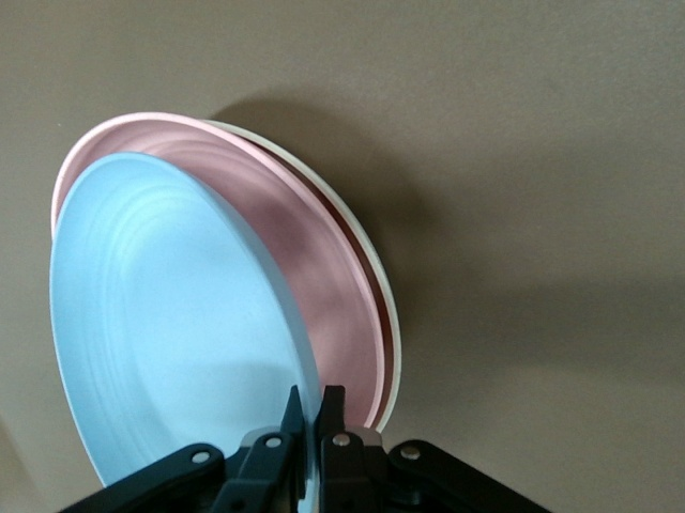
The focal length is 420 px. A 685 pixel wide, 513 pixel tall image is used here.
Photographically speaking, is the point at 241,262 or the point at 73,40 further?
the point at 73,40

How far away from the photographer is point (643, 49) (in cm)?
12.6

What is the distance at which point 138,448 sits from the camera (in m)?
0.230

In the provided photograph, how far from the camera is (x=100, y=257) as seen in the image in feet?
0.714

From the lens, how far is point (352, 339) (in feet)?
0.632

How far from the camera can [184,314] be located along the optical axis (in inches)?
8.44

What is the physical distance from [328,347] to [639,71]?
15.7 centimetres

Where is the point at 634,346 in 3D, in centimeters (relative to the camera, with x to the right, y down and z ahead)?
(10.8, 3.3, 15.3)

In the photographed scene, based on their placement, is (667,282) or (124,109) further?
(124,109)

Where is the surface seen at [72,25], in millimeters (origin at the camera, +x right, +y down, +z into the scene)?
(-152, -130, 229)

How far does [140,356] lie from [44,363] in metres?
0.224

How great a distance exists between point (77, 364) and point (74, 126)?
0.145m

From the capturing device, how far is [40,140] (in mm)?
274

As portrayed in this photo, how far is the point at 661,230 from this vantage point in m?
0.138

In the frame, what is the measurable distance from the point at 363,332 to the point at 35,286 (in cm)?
30.4

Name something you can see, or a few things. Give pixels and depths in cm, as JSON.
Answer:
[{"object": "beige plate", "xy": [377, 310], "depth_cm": 18.3}, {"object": "pink plate", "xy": [321, 289], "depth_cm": 19.4}]

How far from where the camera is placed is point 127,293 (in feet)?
0.742

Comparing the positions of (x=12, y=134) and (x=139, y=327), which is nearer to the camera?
(x=139, y=327)
